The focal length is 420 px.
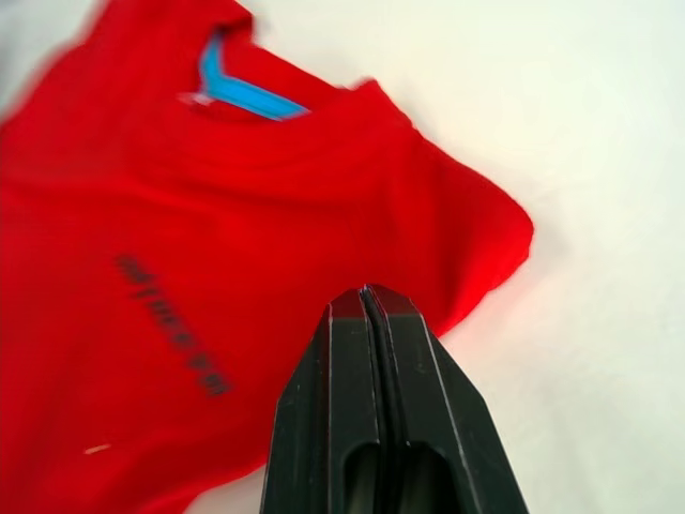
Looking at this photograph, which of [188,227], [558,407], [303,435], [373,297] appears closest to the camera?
[303,435]

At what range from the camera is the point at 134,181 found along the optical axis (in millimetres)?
169

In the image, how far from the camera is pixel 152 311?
0.15 metres

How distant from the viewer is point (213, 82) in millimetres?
187

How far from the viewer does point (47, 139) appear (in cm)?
20.2

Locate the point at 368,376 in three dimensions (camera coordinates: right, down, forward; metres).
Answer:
(0.004, 0.018, 0.063)

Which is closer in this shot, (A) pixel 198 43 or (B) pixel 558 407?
(B) pixel 558 407

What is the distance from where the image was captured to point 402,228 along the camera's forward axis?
0.13 meters

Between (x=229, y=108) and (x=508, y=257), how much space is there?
0.422ft

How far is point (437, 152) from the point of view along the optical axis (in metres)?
0.14

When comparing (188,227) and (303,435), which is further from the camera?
(188,227)

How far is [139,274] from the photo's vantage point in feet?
0.52

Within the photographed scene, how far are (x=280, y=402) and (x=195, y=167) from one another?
0.404 feet

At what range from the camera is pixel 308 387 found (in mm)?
64

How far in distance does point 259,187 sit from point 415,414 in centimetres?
11.7

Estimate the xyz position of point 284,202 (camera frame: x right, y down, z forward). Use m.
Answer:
(-0.021, -0.019, 0.154)

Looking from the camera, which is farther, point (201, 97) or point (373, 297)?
point (201, 97)

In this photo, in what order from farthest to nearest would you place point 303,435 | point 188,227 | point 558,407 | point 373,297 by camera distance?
point 188,227 → point 558,407 → point 373,297 → point 303,435

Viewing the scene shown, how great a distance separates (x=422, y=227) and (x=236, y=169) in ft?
0.25

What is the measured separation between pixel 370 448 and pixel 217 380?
89 mm

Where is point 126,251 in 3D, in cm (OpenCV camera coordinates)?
(-8.4, -0.1, 16.1)

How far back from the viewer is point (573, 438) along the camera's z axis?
111 mm
